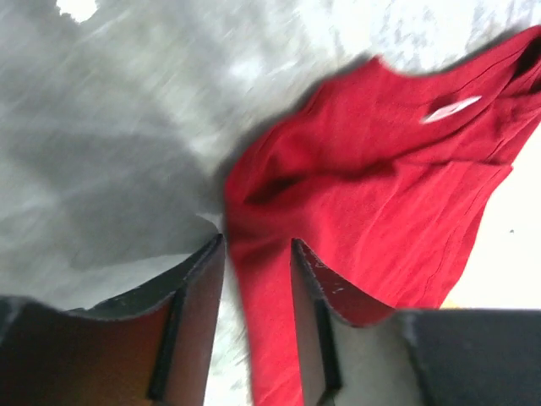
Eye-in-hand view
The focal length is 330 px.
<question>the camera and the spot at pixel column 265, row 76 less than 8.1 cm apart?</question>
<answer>nope</answer>
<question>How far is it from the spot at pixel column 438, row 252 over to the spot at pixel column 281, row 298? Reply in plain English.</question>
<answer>The Euclidean distance from the spot at pixel column 438, row 252 to the spot at pixel column 281, row 298 measures 20.4 cm.</answer>
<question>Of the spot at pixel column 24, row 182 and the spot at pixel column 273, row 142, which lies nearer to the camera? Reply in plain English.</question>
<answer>The nearer to the camera, of the spot at pixel column 24, row 182 and the spot at pixel column 273, row 142, is the spot at pixel column 24, row 182.</answer>
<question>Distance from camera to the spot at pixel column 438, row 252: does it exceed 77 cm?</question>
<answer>nope</answer>
